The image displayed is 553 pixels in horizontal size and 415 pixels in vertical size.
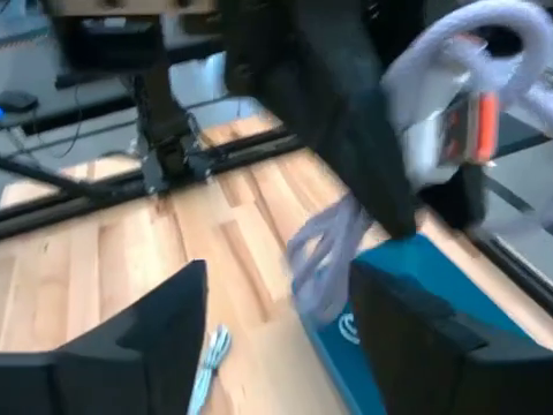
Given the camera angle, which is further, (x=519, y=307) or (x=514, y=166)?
(x=514, y=166)

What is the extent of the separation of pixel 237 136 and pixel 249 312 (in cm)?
42.8

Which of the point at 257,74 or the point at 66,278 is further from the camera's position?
the point at 66,278

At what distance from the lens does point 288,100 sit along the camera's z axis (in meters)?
0.13

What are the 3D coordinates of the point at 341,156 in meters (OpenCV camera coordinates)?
(0.020, -0.016, 0.117)

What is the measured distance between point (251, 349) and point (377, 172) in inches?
15.60

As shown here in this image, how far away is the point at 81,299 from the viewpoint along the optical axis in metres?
0.52

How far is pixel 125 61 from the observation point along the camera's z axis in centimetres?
13.2

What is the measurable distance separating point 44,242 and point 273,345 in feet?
1.44

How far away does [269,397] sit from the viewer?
413 mm

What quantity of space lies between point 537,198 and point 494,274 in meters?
1.50

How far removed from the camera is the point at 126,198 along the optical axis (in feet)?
2.21

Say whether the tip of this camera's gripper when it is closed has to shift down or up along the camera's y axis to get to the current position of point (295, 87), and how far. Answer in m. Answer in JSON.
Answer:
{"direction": "up", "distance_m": 0.060}

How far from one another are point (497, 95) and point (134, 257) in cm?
56.3

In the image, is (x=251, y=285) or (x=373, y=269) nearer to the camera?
(x=373, y=269)

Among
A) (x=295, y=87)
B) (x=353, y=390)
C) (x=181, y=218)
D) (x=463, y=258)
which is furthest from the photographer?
(x=181, y=218)

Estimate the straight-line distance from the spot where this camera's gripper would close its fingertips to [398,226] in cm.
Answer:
3.6

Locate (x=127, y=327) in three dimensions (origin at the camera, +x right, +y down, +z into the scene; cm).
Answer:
(-2.6, 2.1, 6.2)

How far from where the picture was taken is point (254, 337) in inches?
18.39

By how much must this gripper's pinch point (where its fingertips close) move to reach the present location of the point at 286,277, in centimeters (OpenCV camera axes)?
(1.1, 7.9, 42.1)

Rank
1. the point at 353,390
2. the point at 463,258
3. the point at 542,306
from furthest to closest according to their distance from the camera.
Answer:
the point at 463,258, the point at 542,306, the point at 353,390

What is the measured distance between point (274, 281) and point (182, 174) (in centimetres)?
29.2

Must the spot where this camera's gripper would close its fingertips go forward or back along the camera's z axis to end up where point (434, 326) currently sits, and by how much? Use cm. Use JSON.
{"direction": "back", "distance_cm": 4.0}

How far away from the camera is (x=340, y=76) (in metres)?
0.11

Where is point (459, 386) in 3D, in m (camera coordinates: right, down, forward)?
(0.030, 0.030, 0.064)

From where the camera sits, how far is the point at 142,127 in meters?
0.65

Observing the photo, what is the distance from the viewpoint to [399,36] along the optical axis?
4.97 inches
